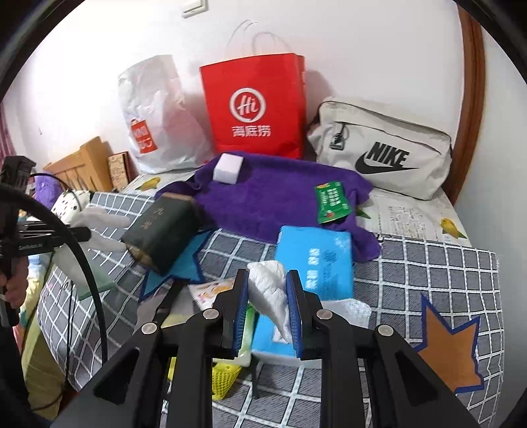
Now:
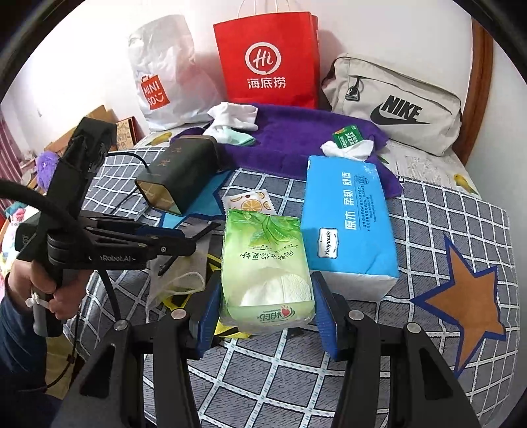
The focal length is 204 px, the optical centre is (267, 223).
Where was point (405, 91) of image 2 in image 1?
[392, 135]
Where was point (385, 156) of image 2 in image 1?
[367, 210]
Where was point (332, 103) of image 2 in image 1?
[317, 151]
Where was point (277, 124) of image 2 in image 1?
[260, 175]
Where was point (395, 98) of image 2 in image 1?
[381, 144]
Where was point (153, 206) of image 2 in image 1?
[138, 261]
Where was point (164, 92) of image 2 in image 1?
[152, 137]
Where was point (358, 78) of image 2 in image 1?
[343, 124]
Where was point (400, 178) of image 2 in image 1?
[380, 237]
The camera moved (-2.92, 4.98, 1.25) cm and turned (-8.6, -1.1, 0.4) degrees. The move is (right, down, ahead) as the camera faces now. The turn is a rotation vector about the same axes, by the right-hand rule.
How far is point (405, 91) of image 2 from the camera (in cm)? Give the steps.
Match in image 1: (392, 135)
Lens distortion: too large to triangulate
Estimated depth: about 28.9 cm
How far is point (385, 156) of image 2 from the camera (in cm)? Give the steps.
Match in image 1: (367, 210)
Lens distortion: too large to triangulate
Estimated depth: about 32.3 cm
